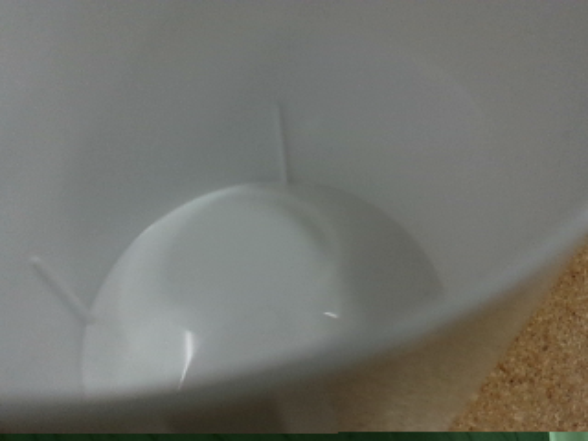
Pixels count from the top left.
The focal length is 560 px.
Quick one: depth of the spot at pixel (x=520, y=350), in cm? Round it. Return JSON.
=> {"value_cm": 18}
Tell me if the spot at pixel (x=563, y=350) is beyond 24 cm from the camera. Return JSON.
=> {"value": false}
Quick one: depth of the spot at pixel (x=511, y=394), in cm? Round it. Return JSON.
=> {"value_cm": 17}
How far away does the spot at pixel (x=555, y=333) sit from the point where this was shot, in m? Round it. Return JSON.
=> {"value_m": 0.18}
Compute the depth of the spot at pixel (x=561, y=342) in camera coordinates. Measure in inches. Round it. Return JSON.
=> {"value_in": 7}
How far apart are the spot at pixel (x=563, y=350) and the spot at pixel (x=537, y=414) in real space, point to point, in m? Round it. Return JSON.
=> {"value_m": 0.02}
